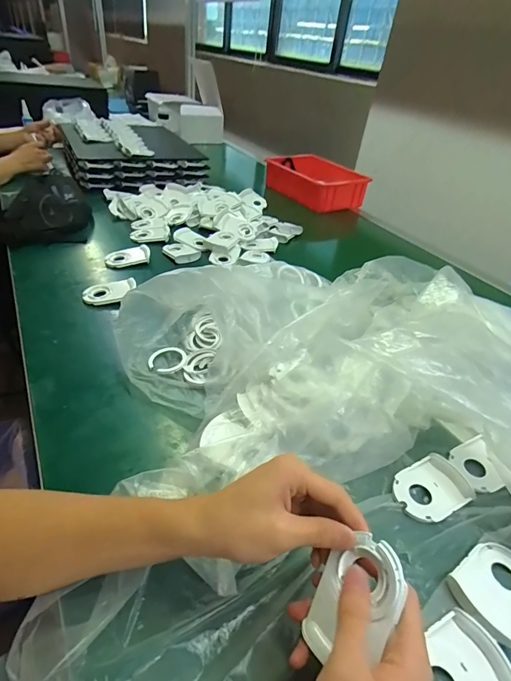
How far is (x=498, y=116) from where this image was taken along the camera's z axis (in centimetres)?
170.7

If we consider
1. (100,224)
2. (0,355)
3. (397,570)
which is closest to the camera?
(397,570)

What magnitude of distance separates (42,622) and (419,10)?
185.3 cm

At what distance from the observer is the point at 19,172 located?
105.2 cm

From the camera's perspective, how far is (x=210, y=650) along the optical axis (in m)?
0.280

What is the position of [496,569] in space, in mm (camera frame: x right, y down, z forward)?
(220, 208, 345)

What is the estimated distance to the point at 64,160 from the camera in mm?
1177

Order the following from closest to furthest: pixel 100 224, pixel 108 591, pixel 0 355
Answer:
pixel 108 591, pixel 100 224, pixel 0 355

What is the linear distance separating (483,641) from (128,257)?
736 millimetres

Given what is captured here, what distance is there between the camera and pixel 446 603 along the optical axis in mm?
319

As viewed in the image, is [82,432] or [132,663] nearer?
[132,663]

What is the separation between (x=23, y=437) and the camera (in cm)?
113.6

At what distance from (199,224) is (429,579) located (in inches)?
33.04

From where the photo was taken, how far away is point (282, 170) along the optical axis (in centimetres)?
125.8

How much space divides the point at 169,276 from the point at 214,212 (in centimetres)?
50.4

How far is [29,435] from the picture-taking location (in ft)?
3.751

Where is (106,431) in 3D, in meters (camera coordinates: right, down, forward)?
(-0.165, 0.101, 0.419)

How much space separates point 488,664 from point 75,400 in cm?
45.3

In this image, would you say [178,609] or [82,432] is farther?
[82,432]

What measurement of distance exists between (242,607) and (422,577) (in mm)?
162

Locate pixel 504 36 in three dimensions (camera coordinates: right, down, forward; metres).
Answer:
(0.966, -1.182, 1.470)

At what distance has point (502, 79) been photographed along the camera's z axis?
63.04 inches
